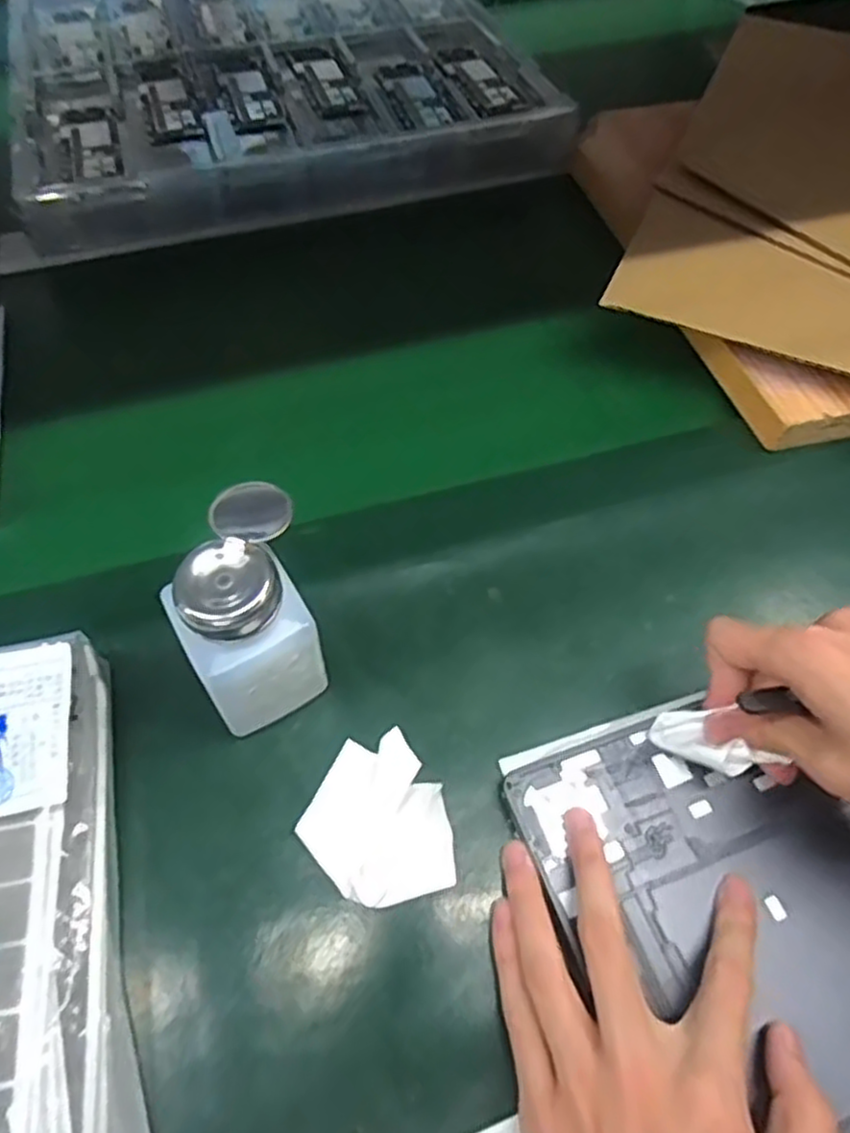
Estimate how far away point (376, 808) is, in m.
0.319
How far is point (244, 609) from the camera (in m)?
0.292
